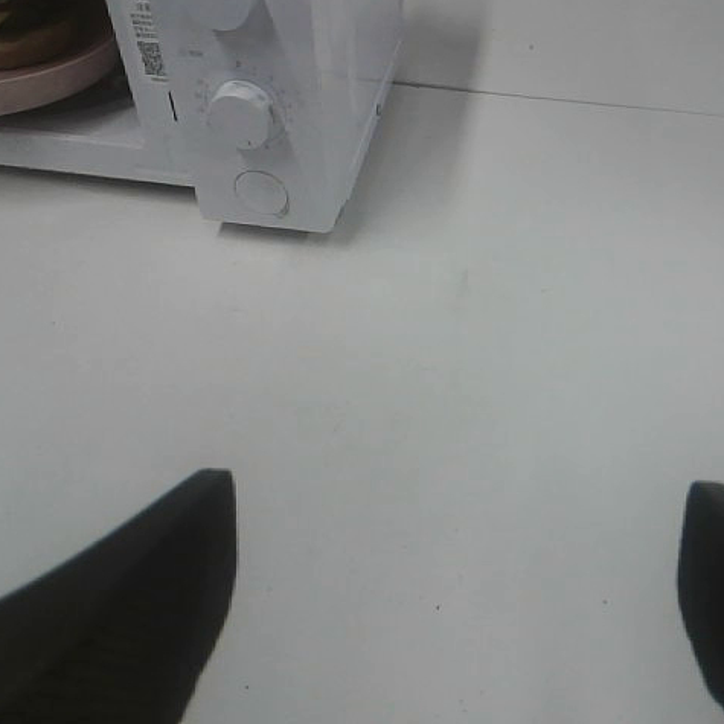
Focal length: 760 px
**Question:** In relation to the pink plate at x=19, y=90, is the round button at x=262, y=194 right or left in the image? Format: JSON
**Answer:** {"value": "right"}

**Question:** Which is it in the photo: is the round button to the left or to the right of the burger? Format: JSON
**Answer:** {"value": "right"}

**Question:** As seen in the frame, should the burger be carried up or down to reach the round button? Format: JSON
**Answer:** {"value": "down"}

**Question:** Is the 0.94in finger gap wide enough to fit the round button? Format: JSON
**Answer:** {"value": false}

